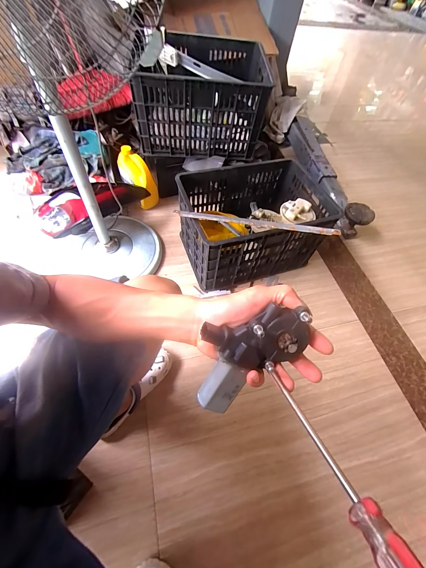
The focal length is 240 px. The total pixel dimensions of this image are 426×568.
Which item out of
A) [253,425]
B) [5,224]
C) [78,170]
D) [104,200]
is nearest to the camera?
[78,170]

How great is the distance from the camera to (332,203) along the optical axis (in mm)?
808

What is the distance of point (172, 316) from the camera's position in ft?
0.903

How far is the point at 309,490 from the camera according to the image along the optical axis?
61.5 centimetres

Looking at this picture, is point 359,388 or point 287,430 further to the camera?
point 359,388

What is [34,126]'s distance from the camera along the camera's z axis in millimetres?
930

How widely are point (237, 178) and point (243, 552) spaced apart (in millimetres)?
1102

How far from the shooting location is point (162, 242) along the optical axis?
3.249 ft

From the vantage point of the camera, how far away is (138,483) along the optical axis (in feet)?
1.951

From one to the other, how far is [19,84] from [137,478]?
2.865 feet

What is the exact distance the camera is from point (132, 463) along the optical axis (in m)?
0.611

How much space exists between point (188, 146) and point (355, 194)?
961 millimetres

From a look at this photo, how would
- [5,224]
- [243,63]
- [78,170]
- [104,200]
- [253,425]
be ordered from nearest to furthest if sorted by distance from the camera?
[78,170] < [253,425] < [104,200] < [5,224] < [243,63]

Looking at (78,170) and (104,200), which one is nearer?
(78,170)

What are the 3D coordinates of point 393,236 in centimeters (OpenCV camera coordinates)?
(86.0, -22.7, 113.5)

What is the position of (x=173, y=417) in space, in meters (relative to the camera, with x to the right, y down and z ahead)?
(-0.111, 0.380, 0.677)

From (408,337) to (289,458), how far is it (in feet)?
1.976

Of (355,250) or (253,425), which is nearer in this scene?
(253,425)

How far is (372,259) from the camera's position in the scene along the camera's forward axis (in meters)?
1.045

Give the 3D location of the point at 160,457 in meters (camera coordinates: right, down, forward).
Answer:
(-0.138, 0.456, 0.623)

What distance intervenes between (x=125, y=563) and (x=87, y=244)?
91.8 centimetres

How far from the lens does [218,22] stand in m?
1.188

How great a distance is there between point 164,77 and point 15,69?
437 mm
